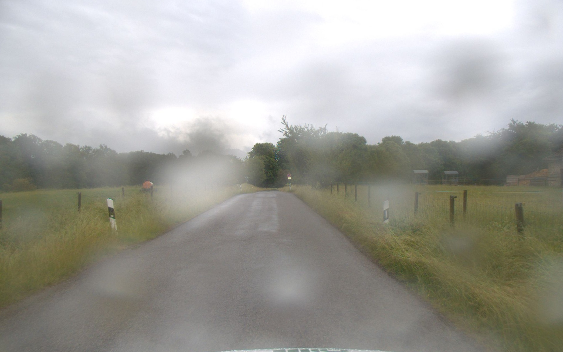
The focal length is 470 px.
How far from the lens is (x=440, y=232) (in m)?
10.0

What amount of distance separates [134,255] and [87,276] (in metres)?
1.83

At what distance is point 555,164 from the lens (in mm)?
54962

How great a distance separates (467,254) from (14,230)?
30.3 ft

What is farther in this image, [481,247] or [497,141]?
[497,141]

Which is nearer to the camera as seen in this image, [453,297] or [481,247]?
[453,297]

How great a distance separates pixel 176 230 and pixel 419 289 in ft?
29.2

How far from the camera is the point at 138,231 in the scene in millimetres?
12486

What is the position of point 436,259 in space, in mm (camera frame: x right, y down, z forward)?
(2183, 1198, 6868)

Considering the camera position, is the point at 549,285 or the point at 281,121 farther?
the point at 281,121

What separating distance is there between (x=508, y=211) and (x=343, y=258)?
405 inches

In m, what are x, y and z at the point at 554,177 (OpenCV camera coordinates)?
(31.28, 0.43, 55.07)

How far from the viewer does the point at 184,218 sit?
17.9m

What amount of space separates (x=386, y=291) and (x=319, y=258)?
2403 millimetres

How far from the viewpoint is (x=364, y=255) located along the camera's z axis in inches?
382

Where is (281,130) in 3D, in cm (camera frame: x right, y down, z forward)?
(-62, -508, 5885)

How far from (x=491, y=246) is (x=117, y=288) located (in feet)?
20.6

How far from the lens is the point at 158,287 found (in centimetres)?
671

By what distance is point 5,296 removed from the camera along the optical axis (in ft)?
20.3

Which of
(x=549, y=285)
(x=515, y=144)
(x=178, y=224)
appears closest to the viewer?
(x=549, y=285)

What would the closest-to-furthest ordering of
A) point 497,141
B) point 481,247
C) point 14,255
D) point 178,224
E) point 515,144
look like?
point 14,255
point 481,247
point 178,224
point 515,144
point 497,141

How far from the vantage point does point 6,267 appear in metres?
6.68

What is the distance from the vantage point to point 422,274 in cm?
714
